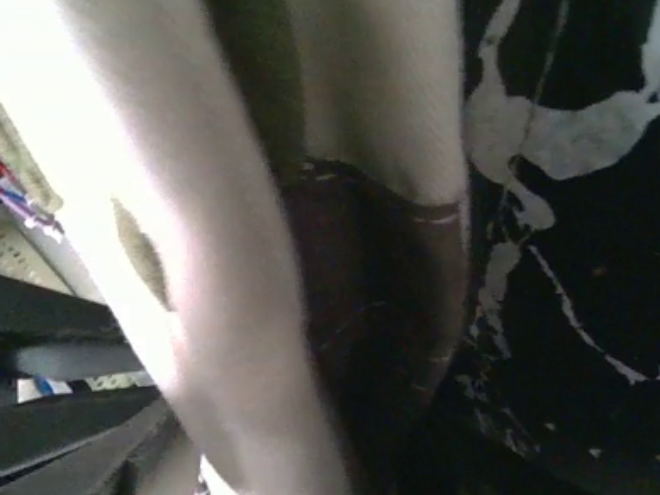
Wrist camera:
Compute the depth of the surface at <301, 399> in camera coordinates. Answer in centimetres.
Roughly 8.5 cm from the viewpoint.
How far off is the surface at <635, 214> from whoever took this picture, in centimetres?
Depth: 7.0 cm.
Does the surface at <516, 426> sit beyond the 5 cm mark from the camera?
Yes
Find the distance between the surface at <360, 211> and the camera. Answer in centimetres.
Roughly 9.0 cm from the viewpoint.
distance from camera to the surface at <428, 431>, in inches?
Estimated at 4.4 in.
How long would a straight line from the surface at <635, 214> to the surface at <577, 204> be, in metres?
It's about 0.007 m.
